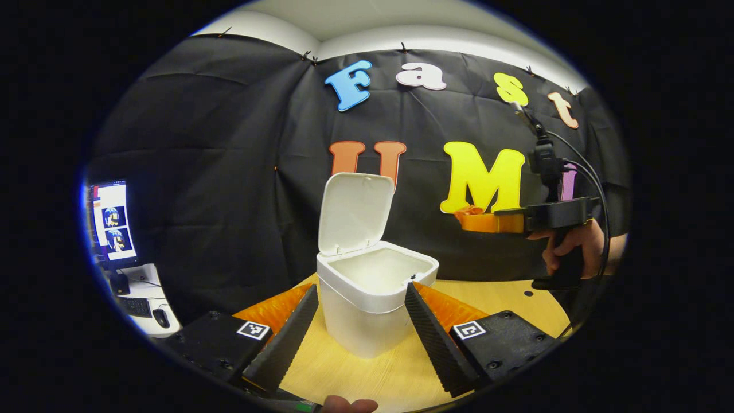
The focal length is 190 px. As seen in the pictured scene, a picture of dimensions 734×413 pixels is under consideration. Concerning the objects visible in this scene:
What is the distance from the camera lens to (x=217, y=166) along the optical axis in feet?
1.721

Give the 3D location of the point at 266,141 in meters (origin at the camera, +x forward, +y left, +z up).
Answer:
(0.689, 0.454, 0.372)

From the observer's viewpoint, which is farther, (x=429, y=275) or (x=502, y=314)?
(x=429, y=275)

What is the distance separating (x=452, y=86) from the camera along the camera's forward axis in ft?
1.795

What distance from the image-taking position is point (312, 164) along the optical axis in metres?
0.755

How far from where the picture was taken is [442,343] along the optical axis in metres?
0.061

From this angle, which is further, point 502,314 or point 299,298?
point 299,298

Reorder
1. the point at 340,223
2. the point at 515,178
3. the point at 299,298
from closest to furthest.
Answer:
the point at 299,298, the point at 340,223, the point at 515,178

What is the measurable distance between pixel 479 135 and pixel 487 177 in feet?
0.635

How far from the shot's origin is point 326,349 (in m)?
0.347

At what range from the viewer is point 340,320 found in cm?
32.2

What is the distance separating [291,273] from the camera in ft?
2.801

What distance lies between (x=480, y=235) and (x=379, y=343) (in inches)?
21.70

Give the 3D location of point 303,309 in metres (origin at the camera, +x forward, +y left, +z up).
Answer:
(0.103, 0.043, -0.074)

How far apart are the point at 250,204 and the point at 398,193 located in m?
0.622

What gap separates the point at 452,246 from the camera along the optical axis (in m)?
0.634

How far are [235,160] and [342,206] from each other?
1.943 ft

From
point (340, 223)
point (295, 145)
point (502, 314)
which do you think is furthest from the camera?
point (295, 145)

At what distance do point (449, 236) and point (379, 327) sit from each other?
486 millimetres

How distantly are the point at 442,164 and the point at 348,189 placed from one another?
435mm

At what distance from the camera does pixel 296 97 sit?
72.2 cm

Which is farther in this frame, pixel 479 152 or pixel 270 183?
pixel 270 183

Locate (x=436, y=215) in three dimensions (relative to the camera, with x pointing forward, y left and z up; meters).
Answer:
(0.638, -0.255, -0.009)
